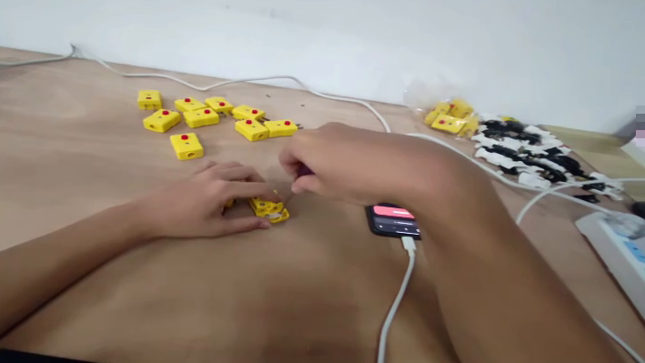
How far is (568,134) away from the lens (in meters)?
0.720

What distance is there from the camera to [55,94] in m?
0.410

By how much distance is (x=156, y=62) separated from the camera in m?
0.537

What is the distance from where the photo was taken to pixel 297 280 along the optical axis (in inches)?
11.06

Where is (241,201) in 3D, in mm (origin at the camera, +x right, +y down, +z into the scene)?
(-97, 32, 339)

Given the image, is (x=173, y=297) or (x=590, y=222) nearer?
(x=173, y=297)

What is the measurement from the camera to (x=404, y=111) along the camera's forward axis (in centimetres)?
61.3

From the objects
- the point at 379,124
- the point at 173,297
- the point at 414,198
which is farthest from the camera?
the point at 379,124

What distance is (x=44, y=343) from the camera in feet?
0.652

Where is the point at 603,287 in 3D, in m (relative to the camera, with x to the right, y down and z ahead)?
(0.299, 0.150, 0.384)

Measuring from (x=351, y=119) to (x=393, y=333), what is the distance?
1.389ft

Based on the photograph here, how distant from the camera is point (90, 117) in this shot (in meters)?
0.388

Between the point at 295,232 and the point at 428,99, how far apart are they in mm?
495

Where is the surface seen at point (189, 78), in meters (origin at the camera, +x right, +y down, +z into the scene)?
(-0.274, -0.282, 0.538)

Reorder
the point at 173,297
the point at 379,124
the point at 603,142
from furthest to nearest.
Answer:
1. the point at 603,142
2. the point at 379,124
3. the point at 173,297

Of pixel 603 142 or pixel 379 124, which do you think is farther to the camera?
pixel 603 142

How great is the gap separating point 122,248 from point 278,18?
546mm

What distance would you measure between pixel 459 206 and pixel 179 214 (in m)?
0.222

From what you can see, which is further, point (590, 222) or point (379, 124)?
point (379, 124)

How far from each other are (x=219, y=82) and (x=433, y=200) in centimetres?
55.3

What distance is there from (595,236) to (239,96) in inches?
22.92

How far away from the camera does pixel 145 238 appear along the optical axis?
0.809 feet

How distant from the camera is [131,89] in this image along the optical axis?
462 mm
